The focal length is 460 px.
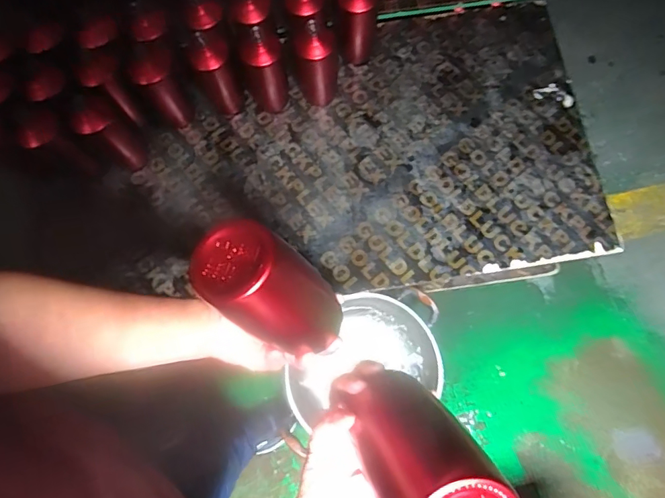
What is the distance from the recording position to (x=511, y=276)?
3.728 ft

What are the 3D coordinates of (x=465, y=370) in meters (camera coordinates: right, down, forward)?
(0.349, 0.319, 1.213)

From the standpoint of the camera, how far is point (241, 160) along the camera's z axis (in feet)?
3.20

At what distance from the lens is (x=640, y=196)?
1240 mm

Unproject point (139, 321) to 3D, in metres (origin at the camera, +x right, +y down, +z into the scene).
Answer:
(-0.173, 0.065, 0.413)

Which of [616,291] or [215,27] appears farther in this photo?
[616,291]

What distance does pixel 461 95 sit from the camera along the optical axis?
99.8 cm

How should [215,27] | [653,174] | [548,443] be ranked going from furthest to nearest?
[653,174], [548,443], [215,27]

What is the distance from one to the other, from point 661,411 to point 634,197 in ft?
1.79

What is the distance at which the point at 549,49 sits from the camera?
1028 millimetres

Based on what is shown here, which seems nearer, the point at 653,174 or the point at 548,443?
the point at 548,443

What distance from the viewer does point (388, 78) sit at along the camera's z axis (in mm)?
1014

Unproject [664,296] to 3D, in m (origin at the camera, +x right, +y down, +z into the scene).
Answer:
(0.858, 0.124, 1.192)

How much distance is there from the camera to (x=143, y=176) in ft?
3.20

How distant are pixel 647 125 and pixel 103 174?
1.45 m

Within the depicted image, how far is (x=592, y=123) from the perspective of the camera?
1317mm

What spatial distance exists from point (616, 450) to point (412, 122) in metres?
0.91

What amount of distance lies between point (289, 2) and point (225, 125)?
0.949 feet

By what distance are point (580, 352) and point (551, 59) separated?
0.72 meters

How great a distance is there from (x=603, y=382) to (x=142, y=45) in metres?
1.28

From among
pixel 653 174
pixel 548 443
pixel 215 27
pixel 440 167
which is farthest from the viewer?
pixel 653 174

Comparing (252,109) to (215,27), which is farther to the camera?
(252,109)

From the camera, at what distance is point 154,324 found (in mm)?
426
